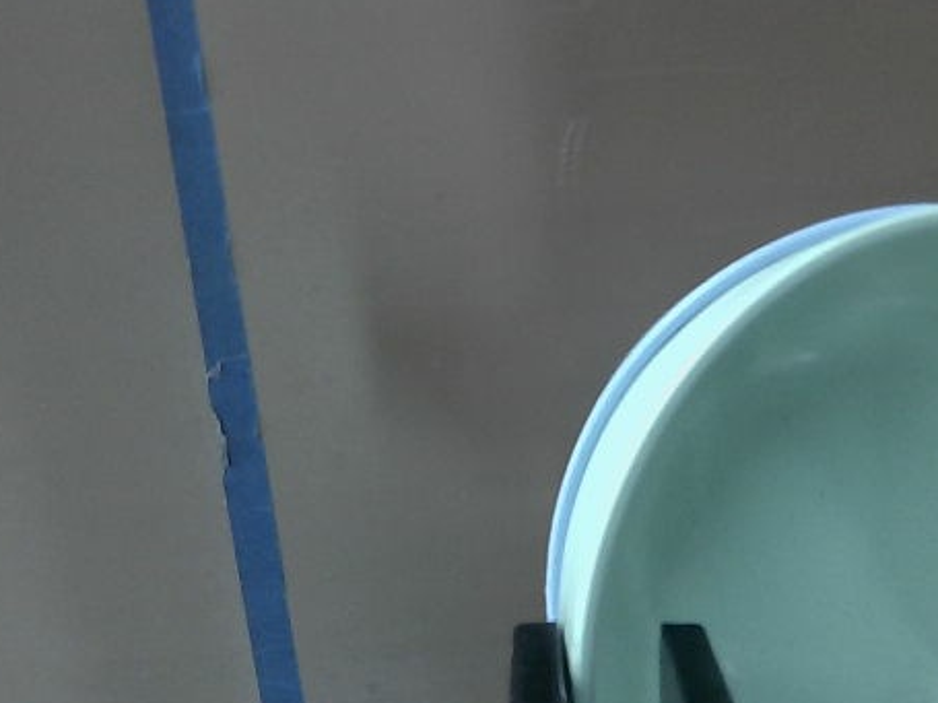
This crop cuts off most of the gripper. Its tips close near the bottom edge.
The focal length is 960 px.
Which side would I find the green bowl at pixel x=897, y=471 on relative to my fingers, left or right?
right

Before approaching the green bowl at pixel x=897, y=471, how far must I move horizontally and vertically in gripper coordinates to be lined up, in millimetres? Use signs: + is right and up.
67, 23

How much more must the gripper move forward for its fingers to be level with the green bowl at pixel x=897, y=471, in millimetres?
54

